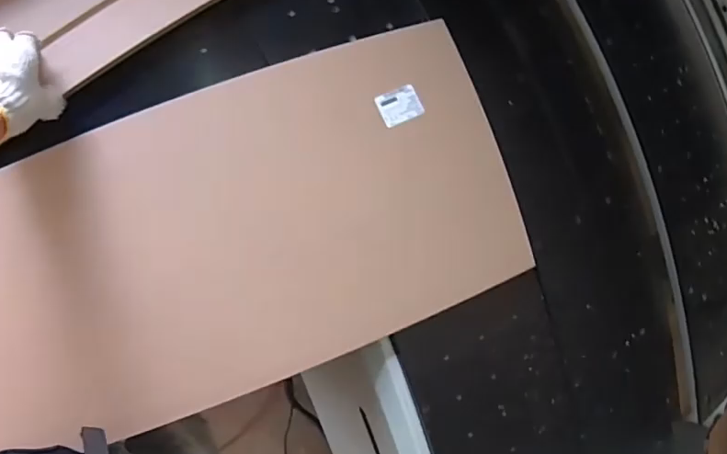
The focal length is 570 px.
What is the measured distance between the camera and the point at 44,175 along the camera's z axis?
1.876ft

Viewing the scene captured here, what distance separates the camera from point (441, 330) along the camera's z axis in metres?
0.73

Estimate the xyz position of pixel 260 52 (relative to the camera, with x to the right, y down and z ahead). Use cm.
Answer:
(-11.7, -21.8, 67.9)

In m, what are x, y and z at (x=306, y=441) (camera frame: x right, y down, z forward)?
(-0.133, 0.578, 1.465)

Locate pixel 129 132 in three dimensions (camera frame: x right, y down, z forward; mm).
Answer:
(-264, -113, 609)

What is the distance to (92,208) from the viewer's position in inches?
23.05

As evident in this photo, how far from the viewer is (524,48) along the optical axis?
31.52 inches

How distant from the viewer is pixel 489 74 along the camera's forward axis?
0.77 meters

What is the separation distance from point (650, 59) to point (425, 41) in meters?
0.49

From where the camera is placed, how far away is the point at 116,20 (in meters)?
0.59

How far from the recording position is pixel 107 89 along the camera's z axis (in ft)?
2.00

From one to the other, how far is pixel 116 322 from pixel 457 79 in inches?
20.97

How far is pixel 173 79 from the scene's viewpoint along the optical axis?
0.64 m

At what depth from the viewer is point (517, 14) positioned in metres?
0.81
